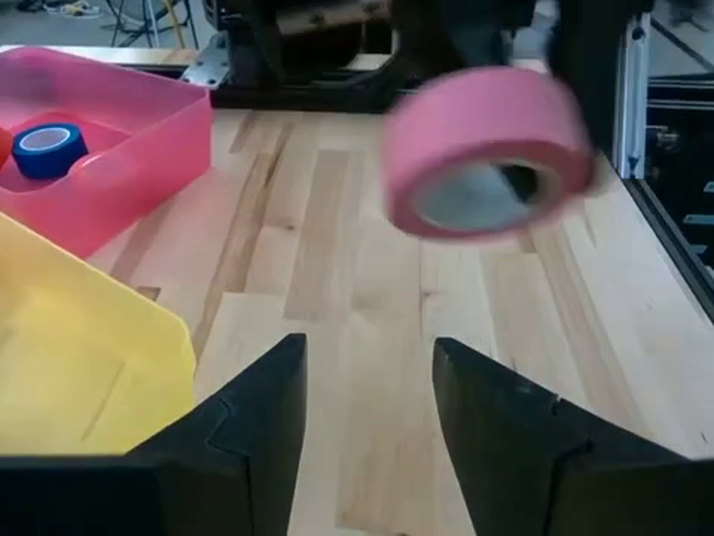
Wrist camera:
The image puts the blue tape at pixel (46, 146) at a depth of 40 centimetres.
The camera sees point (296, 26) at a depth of 18 centimetres.
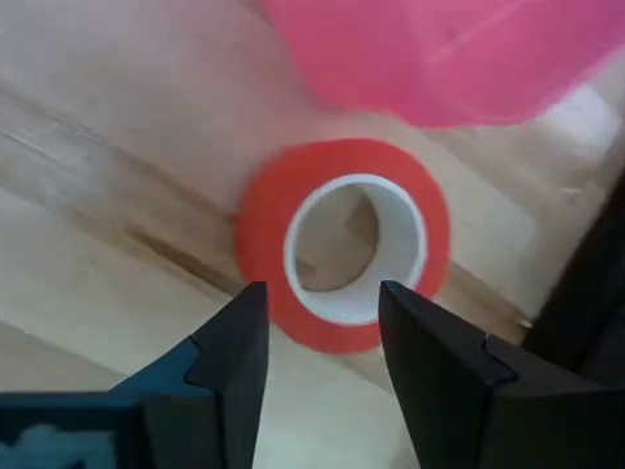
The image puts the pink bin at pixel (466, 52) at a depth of 15 centimetres.
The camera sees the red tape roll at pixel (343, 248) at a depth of 14 centimetres.
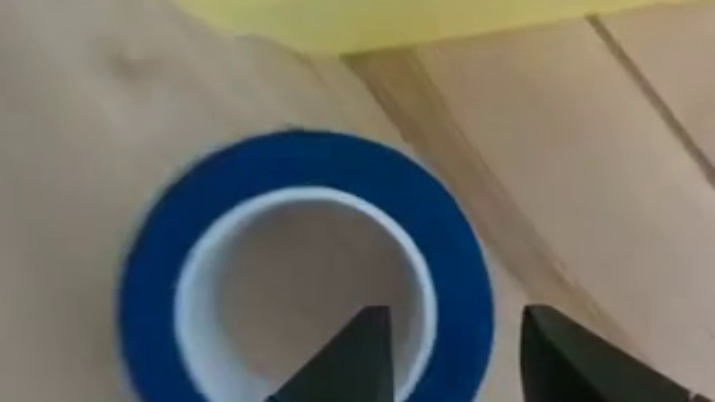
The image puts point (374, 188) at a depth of 12 centimetres.
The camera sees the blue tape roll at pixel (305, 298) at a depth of 14 centimetres.
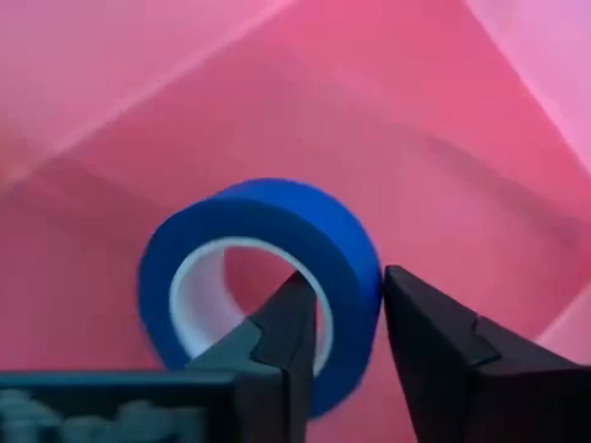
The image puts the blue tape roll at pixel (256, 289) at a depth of 14 centimetres.
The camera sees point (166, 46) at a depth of 15 centimetres.
